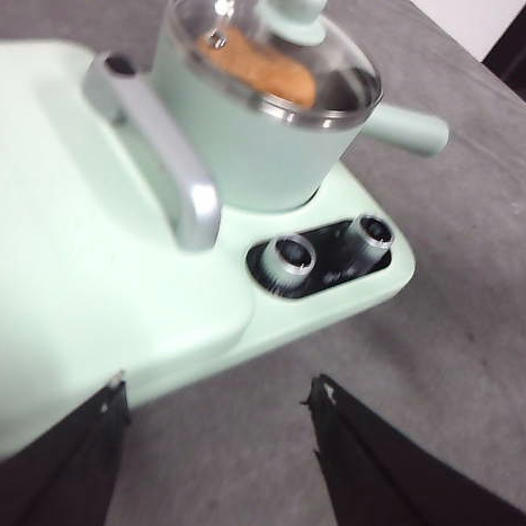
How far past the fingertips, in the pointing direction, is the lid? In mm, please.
271 mm

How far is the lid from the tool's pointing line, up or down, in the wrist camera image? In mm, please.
Up 70 mm

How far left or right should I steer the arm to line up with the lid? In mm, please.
Right 49 mm

